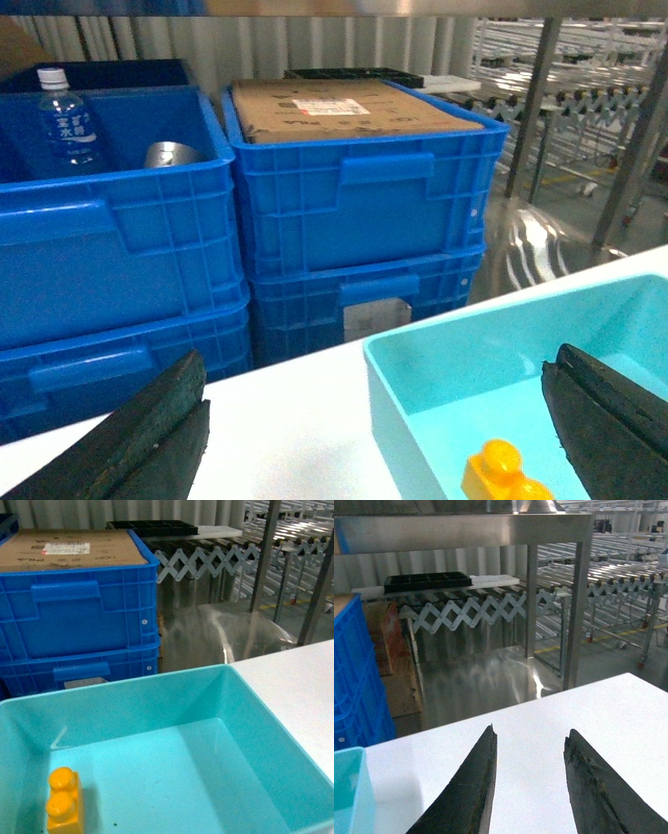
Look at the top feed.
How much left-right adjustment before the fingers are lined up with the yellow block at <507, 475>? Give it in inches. 4.0 in to the right
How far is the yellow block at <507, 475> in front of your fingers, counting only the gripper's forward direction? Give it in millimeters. 93 mm
